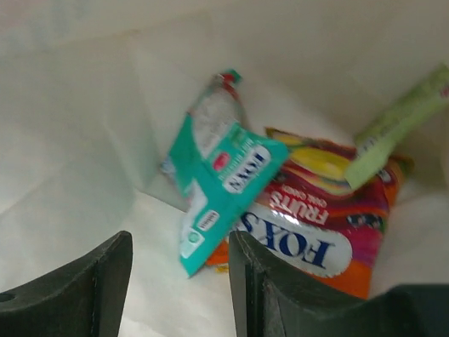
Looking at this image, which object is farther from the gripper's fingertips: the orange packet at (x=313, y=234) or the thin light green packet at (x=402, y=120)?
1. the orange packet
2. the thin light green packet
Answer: 2
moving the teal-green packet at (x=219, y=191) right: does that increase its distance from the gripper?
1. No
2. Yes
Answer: 2
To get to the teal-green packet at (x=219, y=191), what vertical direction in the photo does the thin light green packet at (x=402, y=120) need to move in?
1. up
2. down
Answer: 2
